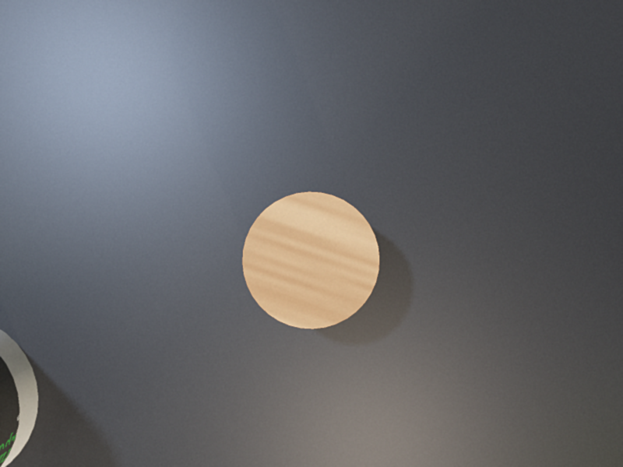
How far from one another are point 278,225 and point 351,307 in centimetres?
3.2

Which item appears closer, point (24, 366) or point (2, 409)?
point (2, 409)

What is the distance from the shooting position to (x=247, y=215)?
23.6 centimetres

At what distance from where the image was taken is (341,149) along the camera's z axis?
0.772 ft

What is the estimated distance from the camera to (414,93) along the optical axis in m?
0.23

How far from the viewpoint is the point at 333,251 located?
19.6cm

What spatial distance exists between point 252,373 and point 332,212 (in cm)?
7.3

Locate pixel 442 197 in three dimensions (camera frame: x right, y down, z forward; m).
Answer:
(0.046, -0.013, 0.235)

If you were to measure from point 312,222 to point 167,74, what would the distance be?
83 mm

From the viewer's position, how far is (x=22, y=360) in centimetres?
23.3

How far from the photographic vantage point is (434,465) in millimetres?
236

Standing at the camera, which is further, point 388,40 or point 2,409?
point 388,40

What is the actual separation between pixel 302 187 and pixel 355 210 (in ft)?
0.14

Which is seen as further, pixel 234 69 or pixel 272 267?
pixel 234 69

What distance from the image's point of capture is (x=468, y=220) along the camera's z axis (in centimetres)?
23.6

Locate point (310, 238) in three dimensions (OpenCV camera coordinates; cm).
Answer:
(0.0, 0.1, 19.6)

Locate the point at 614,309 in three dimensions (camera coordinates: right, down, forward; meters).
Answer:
(0.105, 0.026, 0.236)

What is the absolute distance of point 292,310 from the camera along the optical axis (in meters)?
0.20

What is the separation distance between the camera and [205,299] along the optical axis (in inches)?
9.29

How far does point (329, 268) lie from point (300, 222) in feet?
0.05
